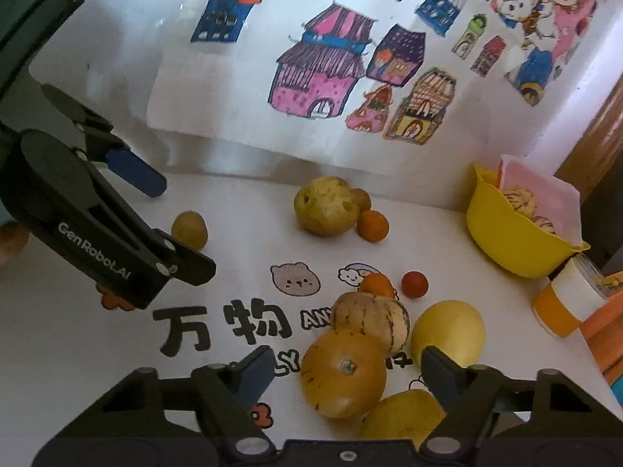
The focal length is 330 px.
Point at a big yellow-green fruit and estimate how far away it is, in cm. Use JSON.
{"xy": [326, 210], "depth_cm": 26.1}
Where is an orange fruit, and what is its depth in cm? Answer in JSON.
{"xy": [372, 226], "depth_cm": 31.9}
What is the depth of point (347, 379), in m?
0.156
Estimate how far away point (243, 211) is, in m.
0.266
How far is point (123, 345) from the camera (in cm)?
13.9
